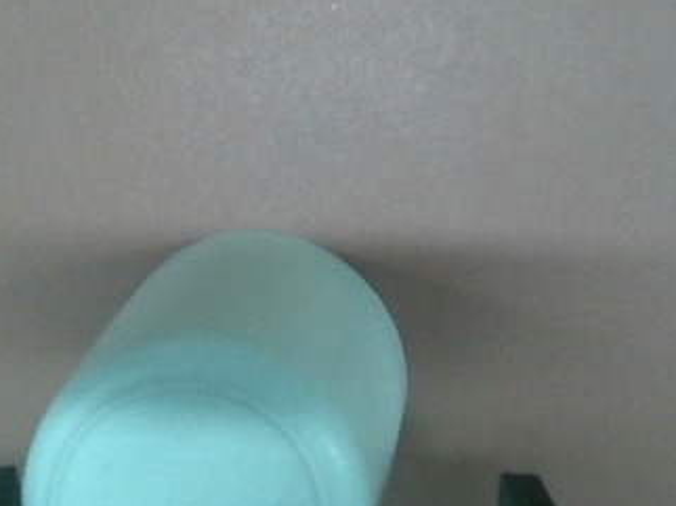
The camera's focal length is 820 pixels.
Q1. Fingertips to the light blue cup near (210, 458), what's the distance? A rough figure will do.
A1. Around 0.05 metres, I'd say.

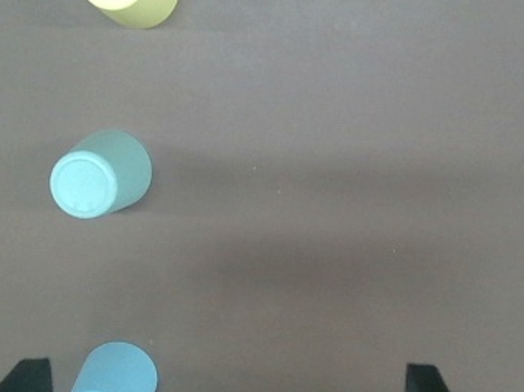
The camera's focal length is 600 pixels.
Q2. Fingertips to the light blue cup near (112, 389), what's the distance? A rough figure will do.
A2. Around 0.41 metres, I'd say.

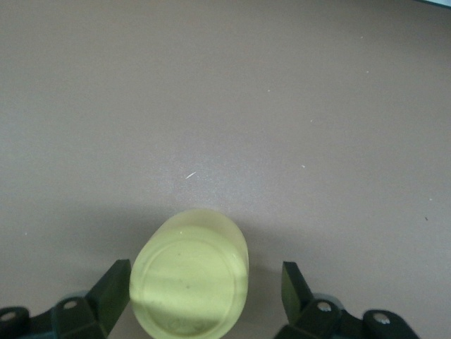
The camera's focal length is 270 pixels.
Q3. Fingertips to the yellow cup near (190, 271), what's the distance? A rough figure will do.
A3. Around 0.04 metres, I'd say.

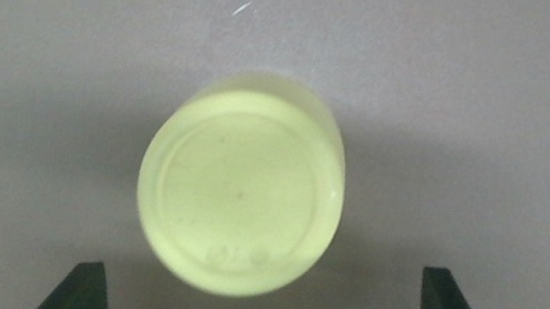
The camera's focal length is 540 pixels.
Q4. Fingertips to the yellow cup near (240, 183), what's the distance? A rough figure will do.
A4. Around 0.04 metres, I'd say.

